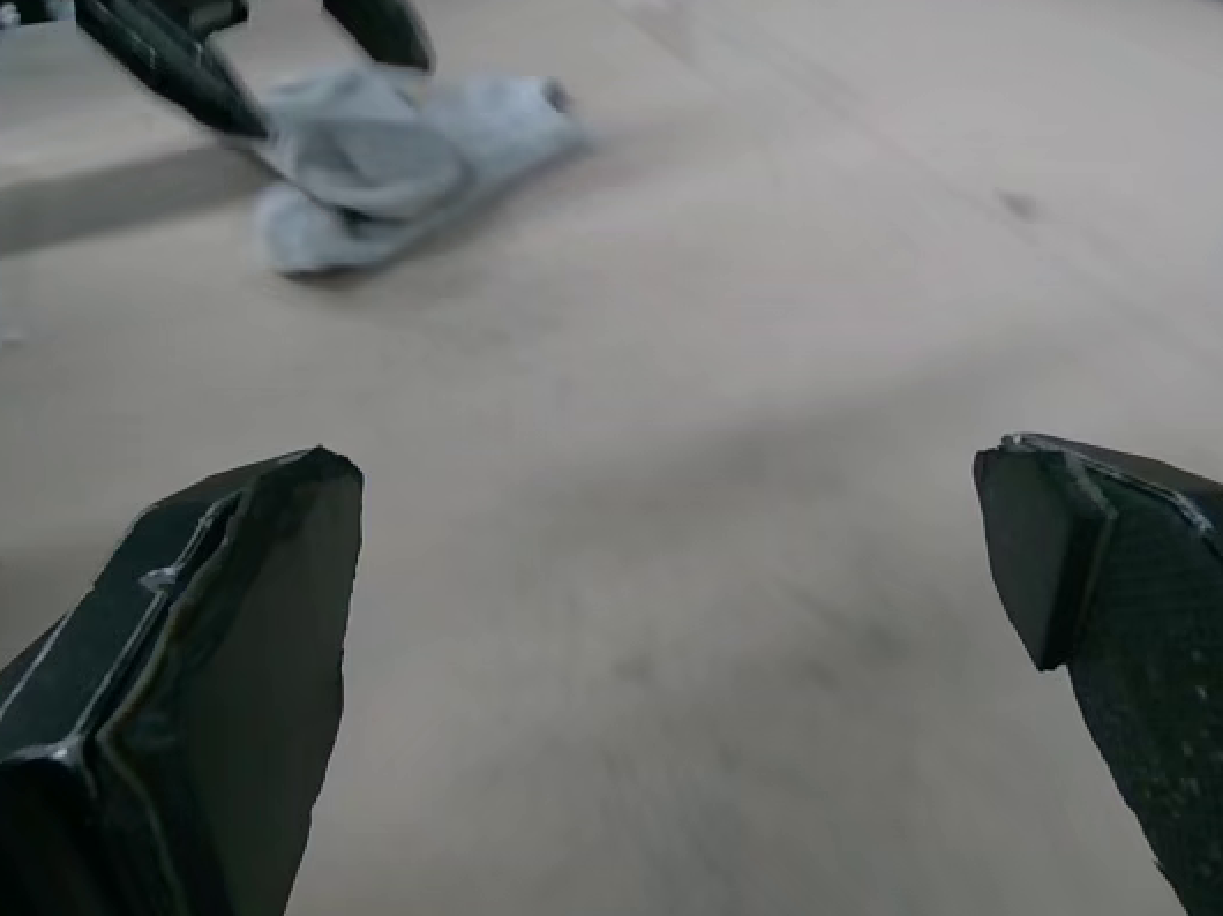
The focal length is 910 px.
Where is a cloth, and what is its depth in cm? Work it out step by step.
Location: (386, 158)
Edge pixels: (282, 176), (580, 144)
Apparent size = sqrt((580 - 282)^2 + (176 - 144)^2) = 300 px
Real size: about 12.4 cm
Distance from the camera = focal length * real size / apparent size = 910 * 12.4 / 300 = 37.6 cm
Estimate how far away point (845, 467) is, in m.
0.239
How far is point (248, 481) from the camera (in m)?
0.080
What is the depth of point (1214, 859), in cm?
6.8
